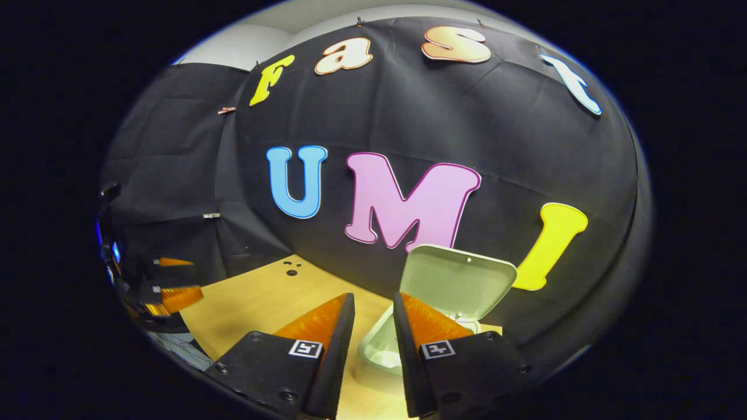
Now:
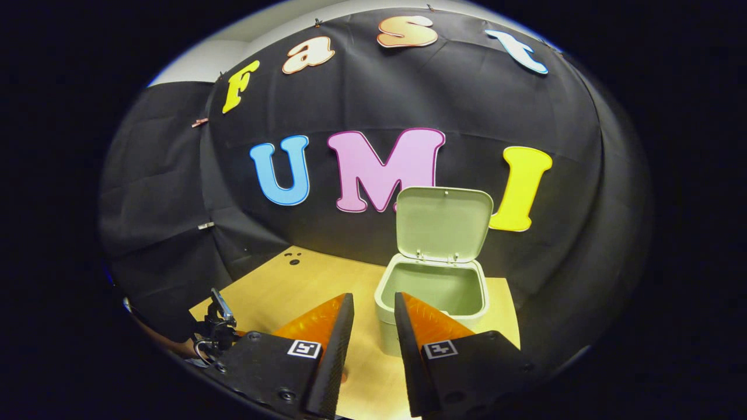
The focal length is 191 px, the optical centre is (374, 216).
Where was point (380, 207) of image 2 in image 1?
[391, 244]
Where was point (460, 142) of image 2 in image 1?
[496, 188]
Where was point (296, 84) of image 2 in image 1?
[325, 88]
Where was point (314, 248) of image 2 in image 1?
[316, 263]
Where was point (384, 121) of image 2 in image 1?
[414, 147]
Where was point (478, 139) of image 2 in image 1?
[516, 188]
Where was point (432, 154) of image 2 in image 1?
[461, 198]
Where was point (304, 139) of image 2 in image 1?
[323, 151]
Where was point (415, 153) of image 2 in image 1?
[442, 193]
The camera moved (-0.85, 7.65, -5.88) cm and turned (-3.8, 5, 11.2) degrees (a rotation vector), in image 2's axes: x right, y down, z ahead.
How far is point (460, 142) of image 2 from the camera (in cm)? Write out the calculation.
In image 1: (496, 188)
Lens distortion: too large to triangulate
Estimated depth ~ 42.9 cm
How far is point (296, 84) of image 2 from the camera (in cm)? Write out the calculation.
In image 1: (325, 88)
Lens distortion: too large to triangulate
Estimated depth ~ 46.9 cm
